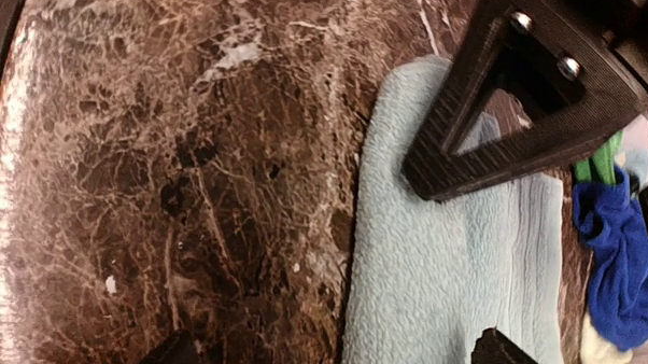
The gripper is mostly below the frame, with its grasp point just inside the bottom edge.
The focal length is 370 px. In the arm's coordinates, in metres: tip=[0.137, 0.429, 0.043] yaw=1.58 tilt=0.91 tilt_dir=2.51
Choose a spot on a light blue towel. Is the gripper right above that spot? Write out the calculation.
Light blue towel: pixel (424, 287)
Spot straight below the gripper: (280, 333)
Gap right in the image ≈ 0.043 m
Gap up in the image ≈ 0.016 m
Image right, in the arm's axes = (cos(yaw), sin(yaw)) = (cos(1.58), sin(1.58)) = (-0.009, 1.000)
Image up, in the arm's axes = (-sin(yaw), cos(yaw)) = (-1.000, -0.009)
Move = gap right * image right + gap up * image up = 0.043 * (-0.009, 1.000) + 0.016 * (-1.000, -0.009) = (-0.016, 0.043) m
New position = tip + move = (0.137, 0.429) + (-0.016, 0.043) = (0.121, 0.472) m
Length of the move = sqrt((-0.016)^2 + 0.043^2) = 0.046 m
Lined up (within 0.02 m)? 0.046 >= 0.02, so no
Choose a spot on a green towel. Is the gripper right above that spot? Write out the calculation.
Green towel: pixel (596, 168)
Spot straight below the gripper: (280, 333)
Gap right in the image ≈ 0.301 m
Gap up in the image ≈ 0.092 m
Image right, in the arm's axes = (cos(yaw), sin(yaw)) = (cos(1.58), sin(1.58)) = (-0.009, 1.000)
Image up, in the arm's axes = (-sin(yaw), cos(yaw)) = (-1.000, -0.009)
Move = gap right * image right + gap up * image up = 0.301 * (-0.009, 1.000) + 0.092 * (-1.000, -0.009) = (-0.095, 0.300) m
New position = tip + move = (0.137, 0.429) + (-0.095, 0.300) = (0.042, 0.729) m
Length of the move = sqrt((-0.095)^2 + 0.300^2) = 0.315 m
Lined up (within 0.02 m)? 0.315 >= 0.02, so no
